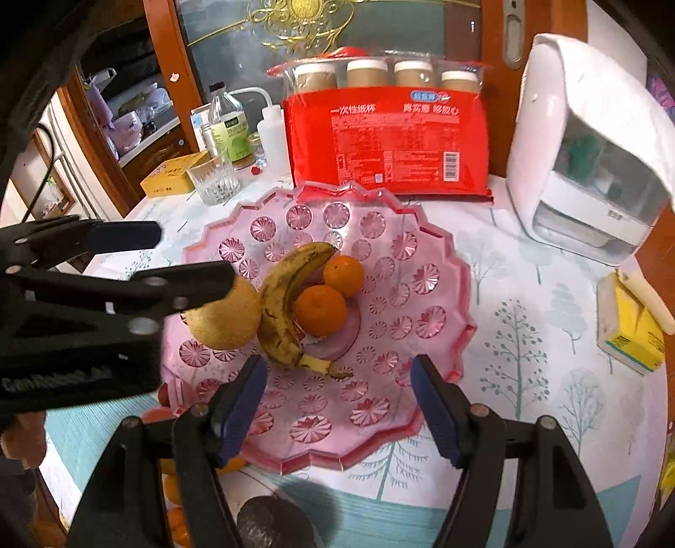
Taking depth into account, the smoother orange @ (319, 305) and the banana @ (282, 286) are 47mm apart.
The span of the smoother orange @ (319, 305) from edge to edge is 46mm.
